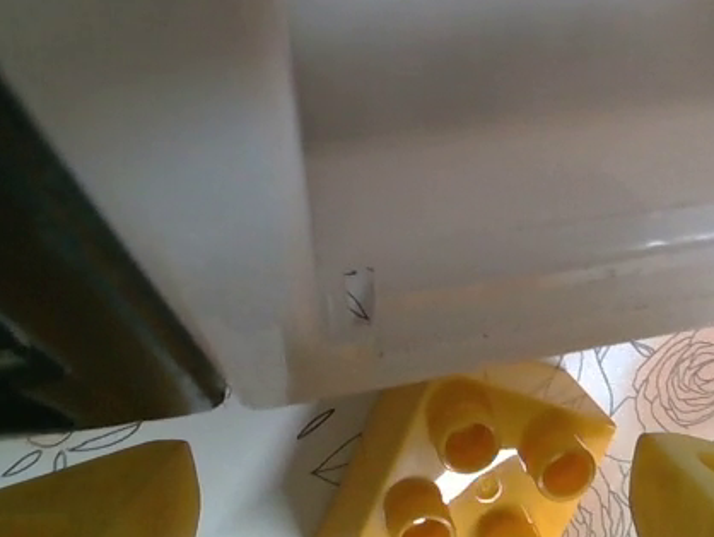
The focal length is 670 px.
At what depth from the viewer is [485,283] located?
0.223ft

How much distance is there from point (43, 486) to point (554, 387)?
7.3 centimetres

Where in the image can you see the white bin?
(567,16)

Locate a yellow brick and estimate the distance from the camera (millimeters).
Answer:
(456, 524), 102 millimeters

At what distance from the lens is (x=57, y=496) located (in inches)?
3.08

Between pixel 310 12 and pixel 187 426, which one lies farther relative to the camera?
pixel 187 426

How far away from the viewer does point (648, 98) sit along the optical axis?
10.5cm

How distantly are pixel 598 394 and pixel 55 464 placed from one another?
0.309 feet

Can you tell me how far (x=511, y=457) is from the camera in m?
0.100

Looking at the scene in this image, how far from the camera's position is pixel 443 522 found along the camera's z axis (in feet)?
0.319

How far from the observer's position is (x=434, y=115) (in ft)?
0.332

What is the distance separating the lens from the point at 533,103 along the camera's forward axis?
0.103m

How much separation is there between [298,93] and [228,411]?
0.176ft

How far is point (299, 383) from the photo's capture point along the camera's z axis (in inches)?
2.62

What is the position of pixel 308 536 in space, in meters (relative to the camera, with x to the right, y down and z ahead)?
(-0.009, 0.048, 0.123)

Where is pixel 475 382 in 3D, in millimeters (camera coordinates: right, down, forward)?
(17, 16, 97)

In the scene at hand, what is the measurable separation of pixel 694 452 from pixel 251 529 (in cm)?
7.6

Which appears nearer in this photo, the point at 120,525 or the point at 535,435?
the point at 120,525
